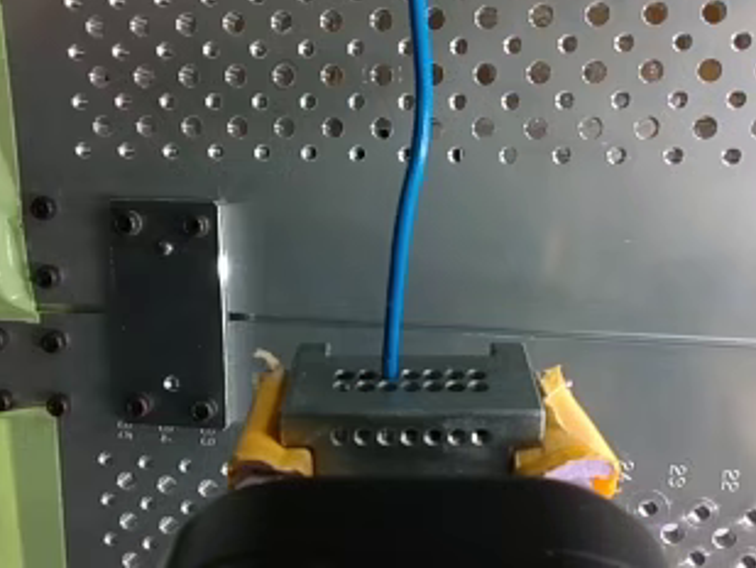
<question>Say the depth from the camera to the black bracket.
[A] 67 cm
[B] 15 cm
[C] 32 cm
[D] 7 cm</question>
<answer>C</answer>
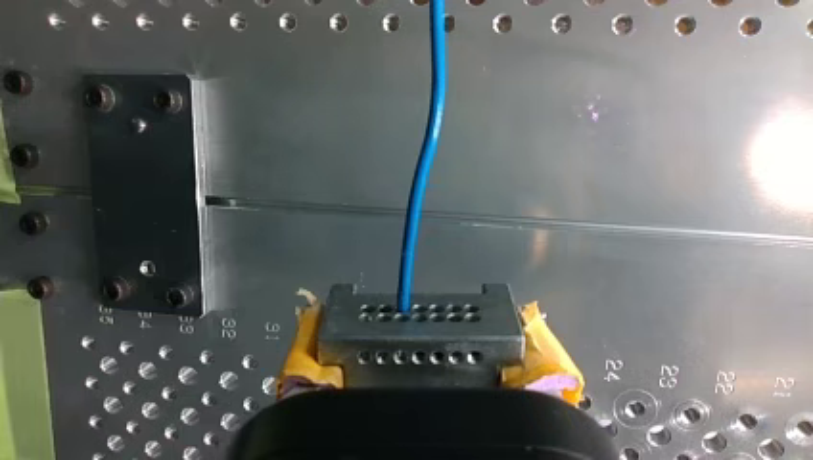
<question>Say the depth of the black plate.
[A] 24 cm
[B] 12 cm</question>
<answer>A</answer>
